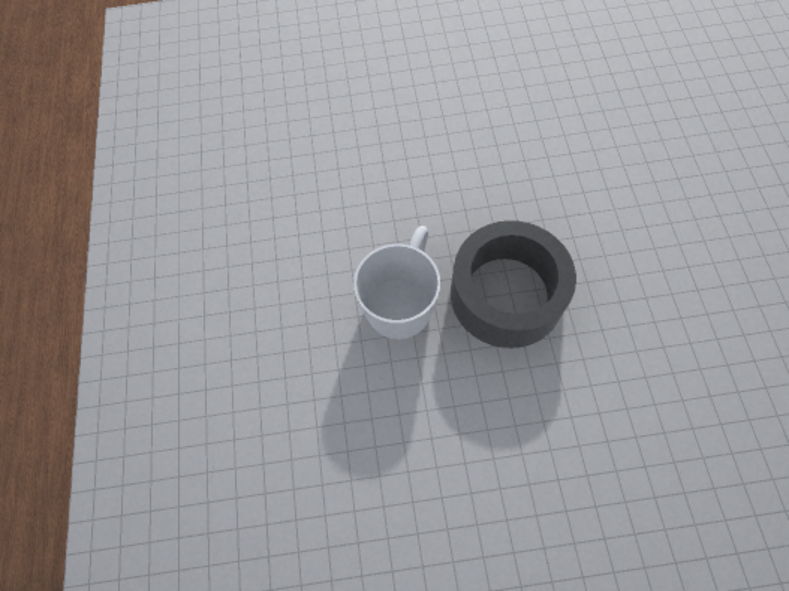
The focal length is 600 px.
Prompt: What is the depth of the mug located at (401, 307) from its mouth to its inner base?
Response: about 57 millimeters

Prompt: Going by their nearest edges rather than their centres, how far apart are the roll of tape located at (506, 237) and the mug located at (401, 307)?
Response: about 14 millimeters

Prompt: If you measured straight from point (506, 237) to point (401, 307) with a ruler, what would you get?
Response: about 116 millimeters

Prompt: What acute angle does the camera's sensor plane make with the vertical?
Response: about 67 deg

